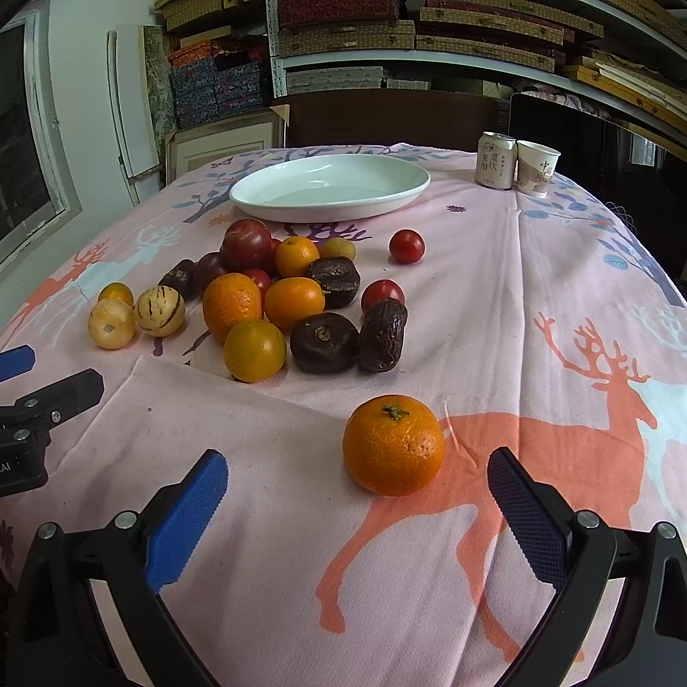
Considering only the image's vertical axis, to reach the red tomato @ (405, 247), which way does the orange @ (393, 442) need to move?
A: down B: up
B
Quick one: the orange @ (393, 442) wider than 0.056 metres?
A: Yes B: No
B
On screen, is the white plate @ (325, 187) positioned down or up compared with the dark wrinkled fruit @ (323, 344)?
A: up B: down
A
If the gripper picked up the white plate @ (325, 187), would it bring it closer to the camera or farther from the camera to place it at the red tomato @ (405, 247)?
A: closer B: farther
A
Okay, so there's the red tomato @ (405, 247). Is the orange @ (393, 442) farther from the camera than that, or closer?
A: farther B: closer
B
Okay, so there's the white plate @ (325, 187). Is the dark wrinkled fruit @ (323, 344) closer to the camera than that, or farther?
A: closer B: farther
A
